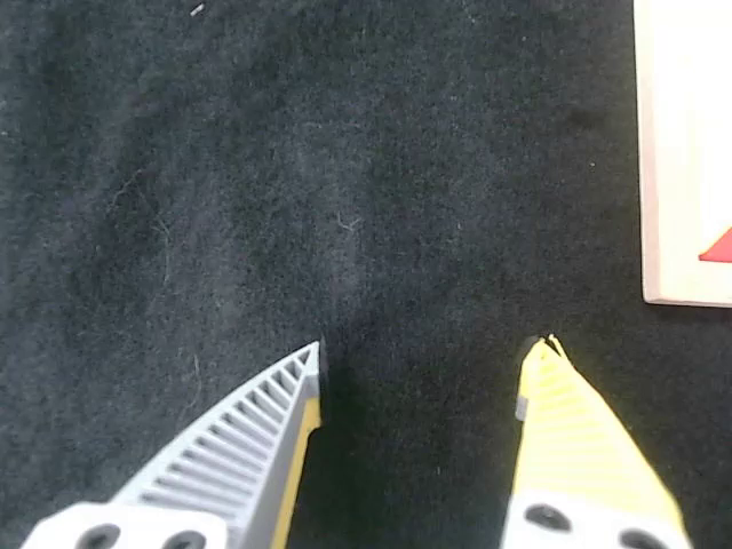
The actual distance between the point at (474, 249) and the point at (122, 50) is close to 11.2 cm.
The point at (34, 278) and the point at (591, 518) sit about 14.1 cm from each other.
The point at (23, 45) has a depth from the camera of 14.8 cm.
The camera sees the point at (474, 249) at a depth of 13.8 cm.
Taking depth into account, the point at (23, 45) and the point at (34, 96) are 1.6 cm apart.
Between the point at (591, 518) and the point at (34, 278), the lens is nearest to the point at (591, 518).
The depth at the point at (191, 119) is 14.4 cm.
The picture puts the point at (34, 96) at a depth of 14.6 cm.
